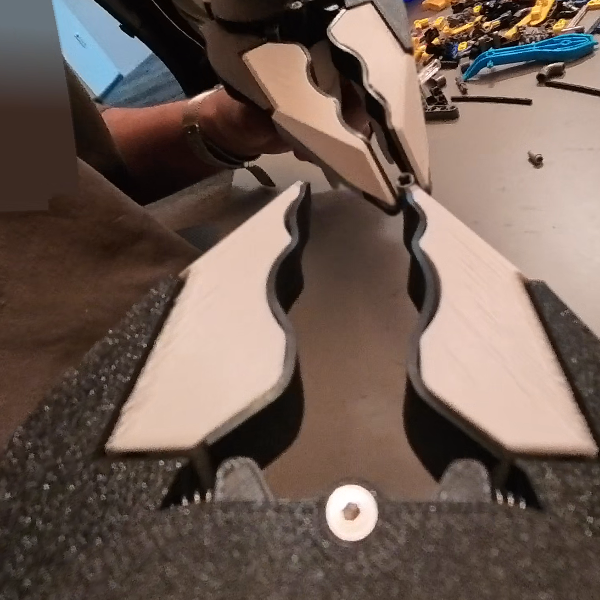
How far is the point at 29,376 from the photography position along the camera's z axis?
0.730 feet

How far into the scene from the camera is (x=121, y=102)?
3.597 metres

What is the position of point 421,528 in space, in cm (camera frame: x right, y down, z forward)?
(1.5, 2.5, 5.4)

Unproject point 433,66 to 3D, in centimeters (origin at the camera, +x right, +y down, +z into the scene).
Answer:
(11.6, -20.0, 33.4)

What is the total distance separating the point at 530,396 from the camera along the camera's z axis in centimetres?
6.8

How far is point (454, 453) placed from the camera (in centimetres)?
7.3

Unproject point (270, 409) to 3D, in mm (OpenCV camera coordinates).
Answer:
(-3, 16, 73)

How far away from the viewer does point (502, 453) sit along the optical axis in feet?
0.209

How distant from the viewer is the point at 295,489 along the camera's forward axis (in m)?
0.208

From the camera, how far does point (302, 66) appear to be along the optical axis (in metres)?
0.178

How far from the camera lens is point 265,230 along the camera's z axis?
0.362 ft

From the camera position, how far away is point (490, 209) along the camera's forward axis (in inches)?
9.36
